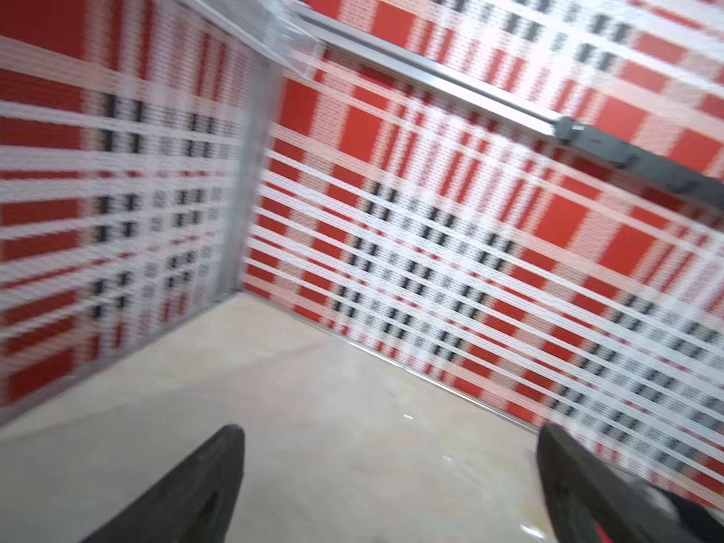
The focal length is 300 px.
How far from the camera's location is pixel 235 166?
55.3 cm

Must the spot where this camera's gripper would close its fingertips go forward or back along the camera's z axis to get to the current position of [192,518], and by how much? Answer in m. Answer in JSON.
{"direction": "back", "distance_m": 0.018}

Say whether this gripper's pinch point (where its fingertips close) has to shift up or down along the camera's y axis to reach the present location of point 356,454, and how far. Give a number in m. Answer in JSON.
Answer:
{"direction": "down", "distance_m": 0.168}

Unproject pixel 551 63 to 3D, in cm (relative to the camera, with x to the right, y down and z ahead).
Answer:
(27.5, -28.2, 41.5)

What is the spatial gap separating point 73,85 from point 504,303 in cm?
62.6

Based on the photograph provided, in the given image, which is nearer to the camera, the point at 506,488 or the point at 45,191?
the point at 45,191

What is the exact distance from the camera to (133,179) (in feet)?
1.302

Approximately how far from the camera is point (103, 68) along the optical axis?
0.316 meters

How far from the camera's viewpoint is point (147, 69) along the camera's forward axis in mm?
355

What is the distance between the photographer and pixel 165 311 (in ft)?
1.771

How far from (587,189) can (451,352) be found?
36.2cm

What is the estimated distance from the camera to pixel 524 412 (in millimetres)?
607

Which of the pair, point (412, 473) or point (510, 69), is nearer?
point (412, 473)

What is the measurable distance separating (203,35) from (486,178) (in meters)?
0.441

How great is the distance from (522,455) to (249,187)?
0.646 meters

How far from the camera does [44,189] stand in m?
0.316

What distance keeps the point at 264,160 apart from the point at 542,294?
1.822 ft

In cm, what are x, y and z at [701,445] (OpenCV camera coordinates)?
(65.9, 31.7, 53.8)

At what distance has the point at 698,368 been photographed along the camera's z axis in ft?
1.660

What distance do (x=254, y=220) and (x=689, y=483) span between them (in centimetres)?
100.1

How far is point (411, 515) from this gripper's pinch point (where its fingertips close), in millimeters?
329

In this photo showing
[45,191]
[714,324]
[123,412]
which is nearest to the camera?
[45,191]

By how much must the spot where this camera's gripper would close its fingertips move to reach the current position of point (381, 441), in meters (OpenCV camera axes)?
(0.020, 0.169, 0.322)

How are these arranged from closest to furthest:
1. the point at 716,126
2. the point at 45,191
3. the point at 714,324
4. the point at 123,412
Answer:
1. the point at 45,191
2. the point at 123,412
3. the point at 716,126
4. the point at 714,324

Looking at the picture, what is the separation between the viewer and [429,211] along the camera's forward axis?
0.530 metres

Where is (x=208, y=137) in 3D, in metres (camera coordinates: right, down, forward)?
(-0.230, -0.190, 0.480)
